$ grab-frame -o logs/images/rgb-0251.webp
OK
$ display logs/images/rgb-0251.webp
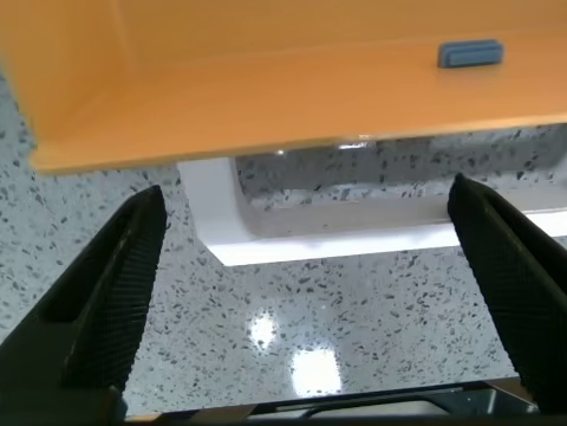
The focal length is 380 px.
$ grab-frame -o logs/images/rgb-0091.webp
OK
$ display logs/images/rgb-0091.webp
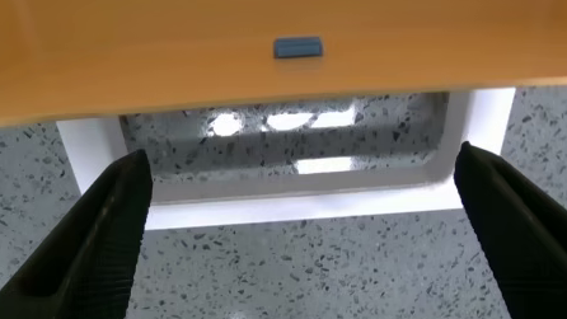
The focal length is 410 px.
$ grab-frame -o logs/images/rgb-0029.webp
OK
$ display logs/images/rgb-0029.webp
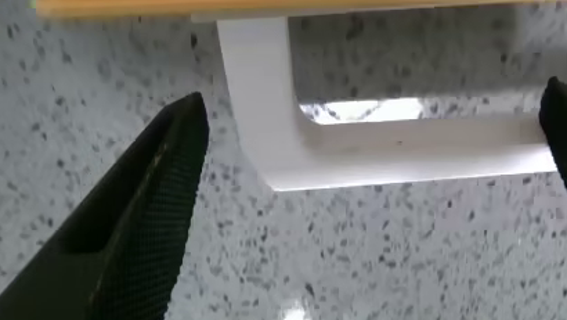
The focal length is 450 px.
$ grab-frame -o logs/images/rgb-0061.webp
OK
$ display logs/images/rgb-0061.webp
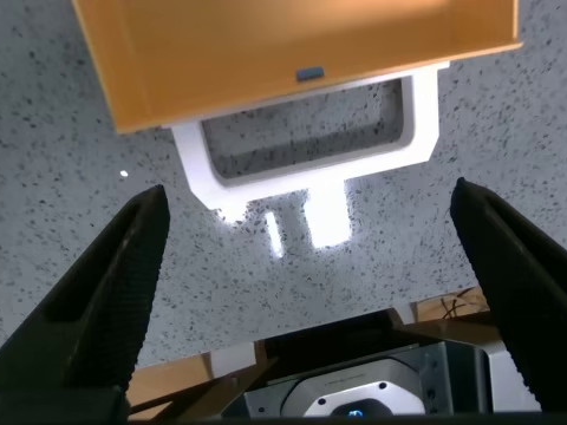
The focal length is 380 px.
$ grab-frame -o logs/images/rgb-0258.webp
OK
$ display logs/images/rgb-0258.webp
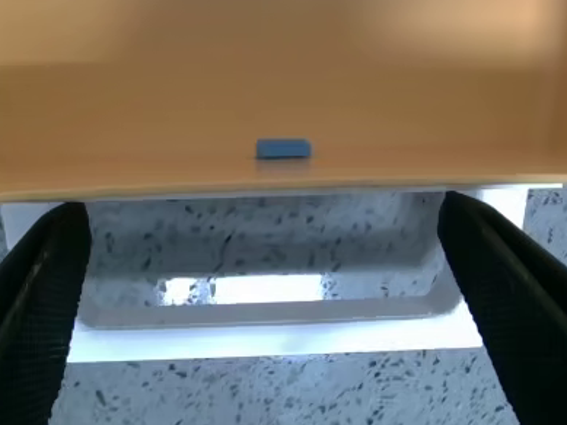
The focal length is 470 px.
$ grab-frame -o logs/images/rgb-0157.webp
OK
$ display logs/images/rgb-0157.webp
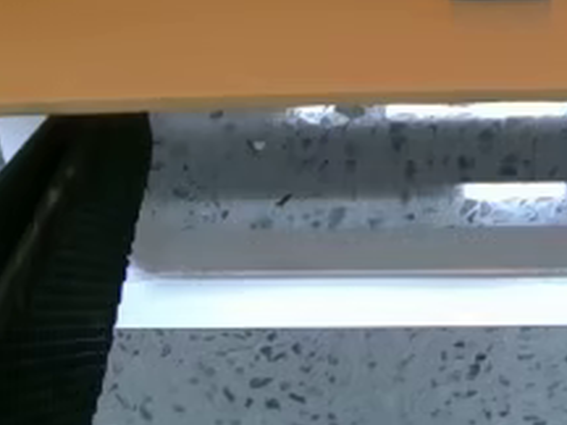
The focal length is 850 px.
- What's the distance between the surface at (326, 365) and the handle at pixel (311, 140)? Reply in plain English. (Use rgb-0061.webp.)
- It's about 0.23 meters.
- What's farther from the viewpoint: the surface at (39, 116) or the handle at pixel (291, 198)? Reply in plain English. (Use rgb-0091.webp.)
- The handle at pixel (291, 198), by depth.
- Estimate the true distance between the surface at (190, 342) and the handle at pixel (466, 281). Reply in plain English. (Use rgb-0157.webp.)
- About 0.06 meters apart.
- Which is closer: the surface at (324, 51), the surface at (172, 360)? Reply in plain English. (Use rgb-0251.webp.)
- Pretty sure it's the surface at (324, 51).
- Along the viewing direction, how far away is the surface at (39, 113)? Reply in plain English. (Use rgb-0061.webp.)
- Maybe 0.22 meters.
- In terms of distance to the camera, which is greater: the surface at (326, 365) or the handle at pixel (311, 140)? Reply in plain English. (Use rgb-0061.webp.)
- the surface at (326, 365)
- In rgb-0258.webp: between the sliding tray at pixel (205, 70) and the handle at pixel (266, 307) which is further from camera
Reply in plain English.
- The farther one is the handle.
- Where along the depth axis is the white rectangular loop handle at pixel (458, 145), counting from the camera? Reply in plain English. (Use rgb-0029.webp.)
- I'd estimate 0.11 meters.
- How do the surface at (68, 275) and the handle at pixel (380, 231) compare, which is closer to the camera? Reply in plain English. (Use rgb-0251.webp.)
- Going with the surface at (68, 275).
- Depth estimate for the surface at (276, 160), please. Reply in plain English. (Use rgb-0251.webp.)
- About 0.14 meters from the camera.
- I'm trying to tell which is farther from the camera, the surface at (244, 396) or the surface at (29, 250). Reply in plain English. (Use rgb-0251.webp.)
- The surface at (244, 396), I'd say.
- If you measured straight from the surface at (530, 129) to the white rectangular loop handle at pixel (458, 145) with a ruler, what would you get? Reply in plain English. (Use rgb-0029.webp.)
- They're about 0.02 meters apart.
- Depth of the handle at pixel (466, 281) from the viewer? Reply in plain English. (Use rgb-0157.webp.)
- It's about 0.18 meters away.
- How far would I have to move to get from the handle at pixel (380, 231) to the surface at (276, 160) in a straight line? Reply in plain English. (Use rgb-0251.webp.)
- Close to 0.05 meters.
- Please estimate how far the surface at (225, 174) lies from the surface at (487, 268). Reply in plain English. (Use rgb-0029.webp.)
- I'd say 0.11 meters.
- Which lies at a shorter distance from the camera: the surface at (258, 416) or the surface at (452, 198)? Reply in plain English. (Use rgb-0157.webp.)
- The surface at (452, 198) is closer to the camera.
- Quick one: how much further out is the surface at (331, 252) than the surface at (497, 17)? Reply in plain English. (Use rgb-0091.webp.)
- 0.04 meters farther.
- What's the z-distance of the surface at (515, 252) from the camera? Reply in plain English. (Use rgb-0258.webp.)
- About 0.10 meters from the camera.
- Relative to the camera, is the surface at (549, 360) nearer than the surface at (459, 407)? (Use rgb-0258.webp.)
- yes
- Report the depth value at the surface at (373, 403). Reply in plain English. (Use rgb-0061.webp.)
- The depth is 0.37 meters.
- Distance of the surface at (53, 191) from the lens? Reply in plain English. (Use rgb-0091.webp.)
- Depth: 0.17 meters.
